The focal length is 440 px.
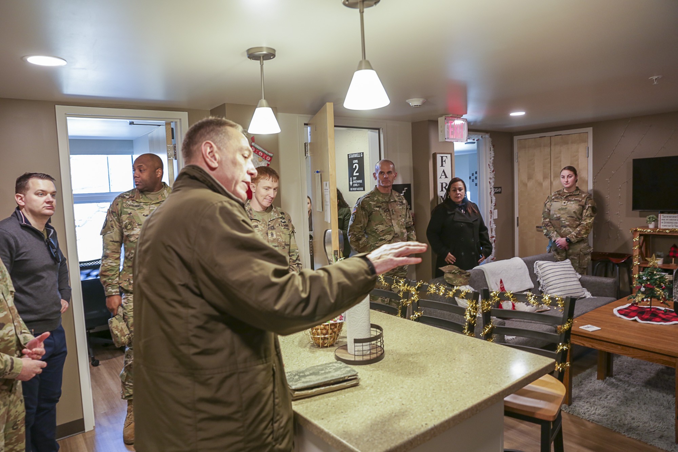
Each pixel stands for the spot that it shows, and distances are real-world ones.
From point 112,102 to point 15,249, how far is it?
1339 millimetres

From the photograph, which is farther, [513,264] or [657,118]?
[657,118]

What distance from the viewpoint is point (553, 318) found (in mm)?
1988

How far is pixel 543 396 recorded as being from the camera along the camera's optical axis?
72.0 inches

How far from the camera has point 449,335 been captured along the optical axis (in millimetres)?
1807

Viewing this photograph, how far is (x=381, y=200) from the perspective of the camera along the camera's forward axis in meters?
3.91

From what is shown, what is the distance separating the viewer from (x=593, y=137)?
5723 millimetres

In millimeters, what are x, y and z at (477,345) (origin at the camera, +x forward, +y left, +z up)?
(1684, -530, -455)

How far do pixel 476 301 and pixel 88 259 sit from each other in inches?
213

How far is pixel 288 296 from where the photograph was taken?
932 millimetres

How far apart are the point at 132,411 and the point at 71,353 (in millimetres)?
665

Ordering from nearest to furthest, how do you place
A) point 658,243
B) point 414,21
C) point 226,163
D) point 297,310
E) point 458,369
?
point 297,310
point 226,163
point 458,369
point 414,21
point 658,243

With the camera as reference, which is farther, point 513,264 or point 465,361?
point 513,264

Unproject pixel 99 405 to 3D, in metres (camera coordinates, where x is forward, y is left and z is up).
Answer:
(3.36, 1.83, -1.36)

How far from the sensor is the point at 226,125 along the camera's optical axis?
113cm

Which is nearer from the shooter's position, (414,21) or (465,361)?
(465,361)

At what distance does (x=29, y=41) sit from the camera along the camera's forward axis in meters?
1.84

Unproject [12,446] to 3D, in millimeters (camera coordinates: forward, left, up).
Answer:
(1713, 1270, -858)

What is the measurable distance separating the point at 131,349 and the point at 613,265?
5.45 metres

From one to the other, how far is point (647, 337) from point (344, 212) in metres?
2.89

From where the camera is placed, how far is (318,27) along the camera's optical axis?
1.89 metres

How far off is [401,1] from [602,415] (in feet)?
8.88

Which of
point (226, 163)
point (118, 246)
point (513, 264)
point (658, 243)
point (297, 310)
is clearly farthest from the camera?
point (658, 243)
